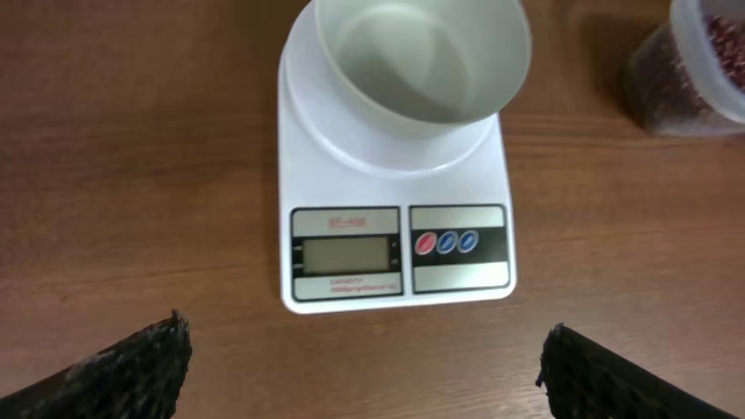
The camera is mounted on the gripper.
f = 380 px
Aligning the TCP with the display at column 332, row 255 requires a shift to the left.
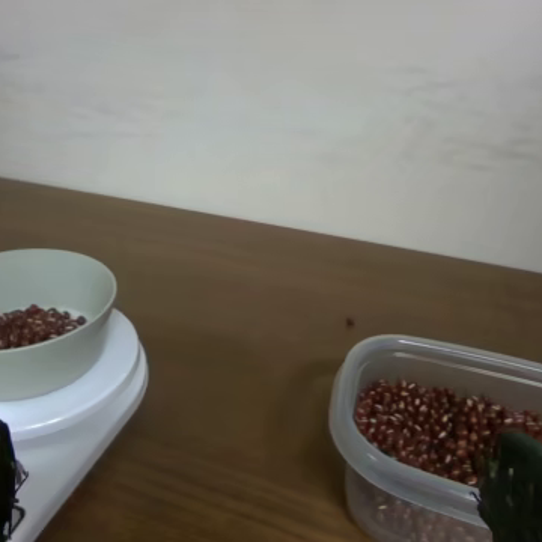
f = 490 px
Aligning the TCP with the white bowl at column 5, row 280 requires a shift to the left.
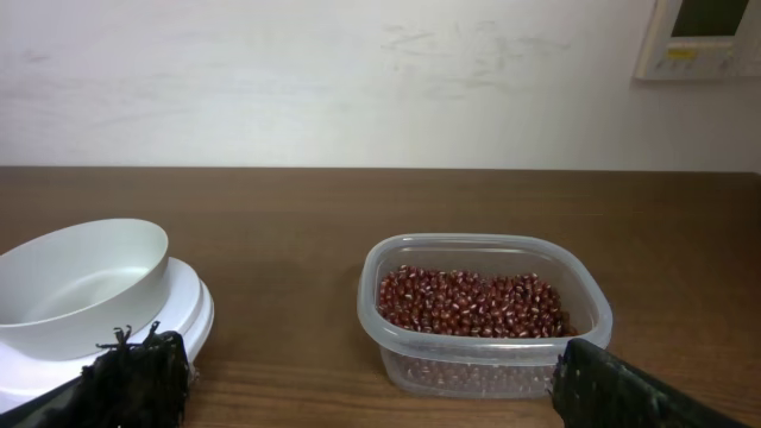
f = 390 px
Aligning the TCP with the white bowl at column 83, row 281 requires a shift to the left.
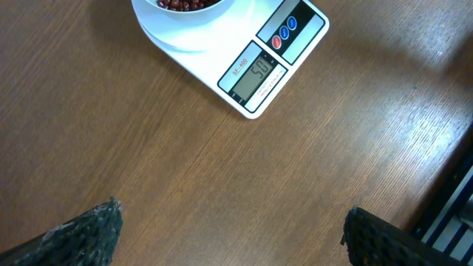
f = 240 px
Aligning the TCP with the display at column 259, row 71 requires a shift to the right.
